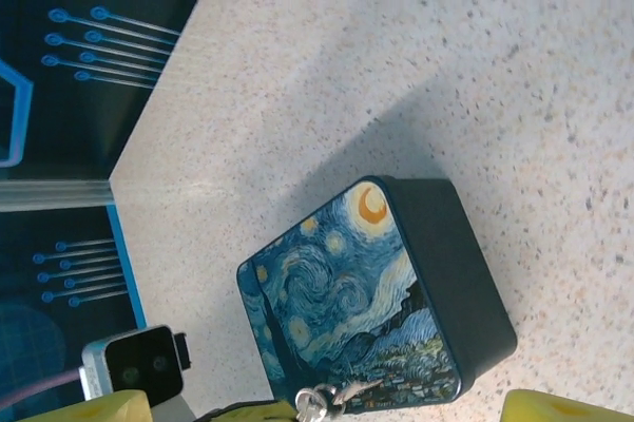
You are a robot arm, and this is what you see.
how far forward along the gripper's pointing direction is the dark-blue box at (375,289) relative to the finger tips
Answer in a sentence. The fingertips would draw even with the dark-blue box at (375,289) after a forward move of 13.5 centimetres.
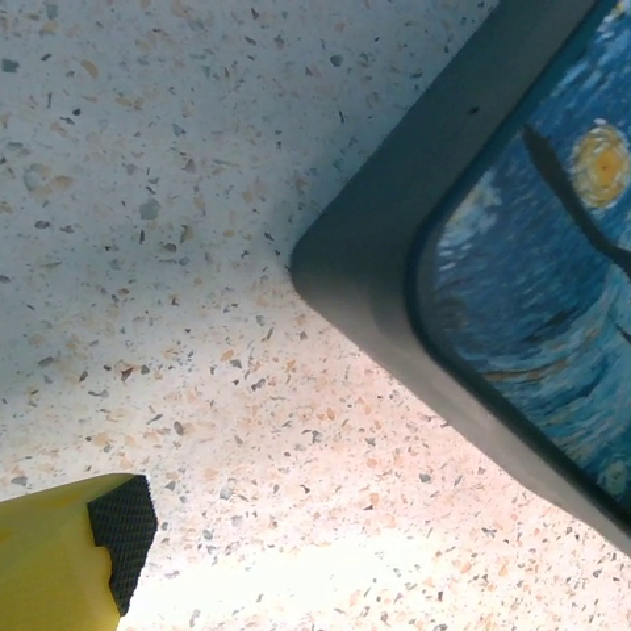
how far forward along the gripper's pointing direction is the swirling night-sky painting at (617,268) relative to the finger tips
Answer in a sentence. The fingertips would draw even with the swirling night-sky painting at (617,268) after a forward move of 1.2 centimetres.
